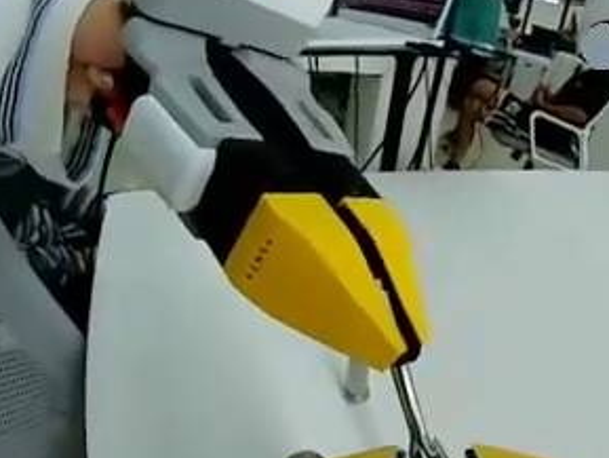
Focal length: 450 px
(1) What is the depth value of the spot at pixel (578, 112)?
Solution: approximately 1.787 metres
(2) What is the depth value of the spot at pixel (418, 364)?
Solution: approximately 0.298 metres
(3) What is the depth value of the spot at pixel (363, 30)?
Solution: approximately 0.640 metres
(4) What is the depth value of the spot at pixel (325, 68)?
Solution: approximately 1.941 metres
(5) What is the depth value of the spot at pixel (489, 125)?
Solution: approximately 2.118 metres
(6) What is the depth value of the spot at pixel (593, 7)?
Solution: approximately 4.430 metres
